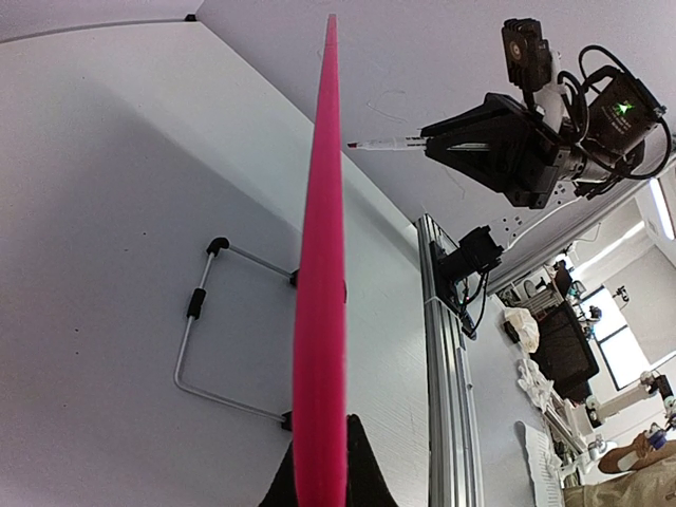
Taking depth into account, the spot at column 362, row 37 and the spot at column 97, row 364 are 73.2 centimetres apart.
Depth comparison of the spot at column 549, row 421 and the spot at column 362, row 37: the farther is the spot at column 549, row 421.
Checking the spot at column 434, row 414 against the spot at column 474, row 190, the farther from the camera turns out to be the spot at column 474, row 190.
The depth at the spot at column 97, row 364 is 19.8 centimetres.
A string stretched from the spot at column 50, row 292 to the spot at column 18, row 177 would measure 10.7 centimetres.
Measured point to point, the spot at column 549, row 421 and the spot at column 474, row 190 are 67.2 centimetres apart.
The spot at column 50, row 292 sits 19.7 centimetres from the camera.
The estimated depth of the spot at column 18, row 177 from the camera is 21.3 centimetres.
